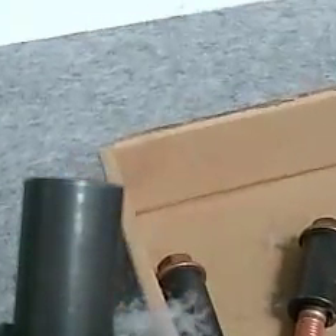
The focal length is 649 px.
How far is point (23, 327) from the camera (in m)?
0.12
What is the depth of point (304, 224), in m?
0.28
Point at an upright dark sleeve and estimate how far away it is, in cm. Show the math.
Pixel: (66, 277)
Edge pixels: (17, 276), (115, 284)
Span in pixels = √((115 - 17)² + (284 - 276)²) = 98 px
Actual span ≈ 1.9 cm
Distance = focal length × actual span / span in pixels = 649 × 1.9 / 98 = 12.6 cm
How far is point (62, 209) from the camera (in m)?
0.12
